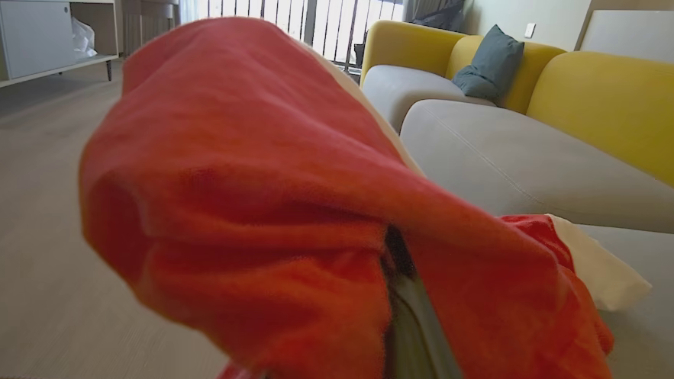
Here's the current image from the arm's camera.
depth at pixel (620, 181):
3 ft
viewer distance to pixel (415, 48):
9 ft
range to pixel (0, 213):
3 ft
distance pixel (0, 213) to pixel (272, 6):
10 ft
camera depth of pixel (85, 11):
7 ft
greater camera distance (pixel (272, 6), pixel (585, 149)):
Pixel (272, 6)
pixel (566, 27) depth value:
6 ft
